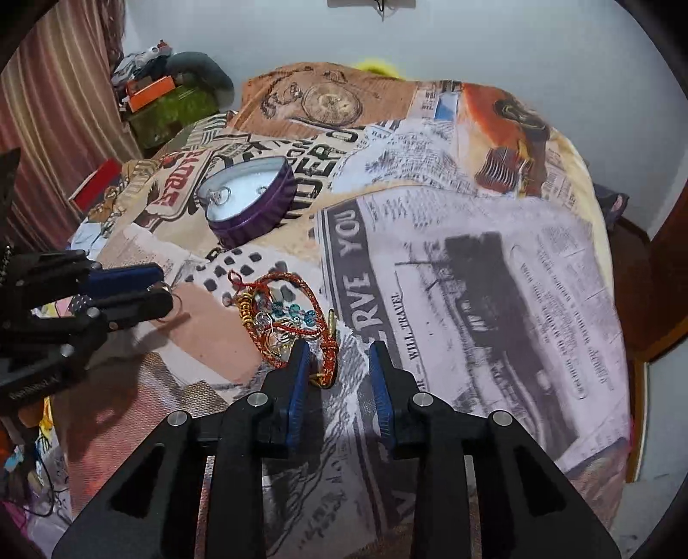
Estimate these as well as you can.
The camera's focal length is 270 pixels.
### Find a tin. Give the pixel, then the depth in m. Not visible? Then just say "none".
column 252, row 206, 0.206 m

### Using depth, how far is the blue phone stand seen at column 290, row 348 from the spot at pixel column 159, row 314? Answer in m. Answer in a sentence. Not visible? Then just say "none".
none

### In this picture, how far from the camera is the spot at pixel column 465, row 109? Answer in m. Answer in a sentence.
It's 0.468 m away.

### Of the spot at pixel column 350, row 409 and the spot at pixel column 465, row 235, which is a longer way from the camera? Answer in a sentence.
The spot at pixel column 465, row 235 is further.

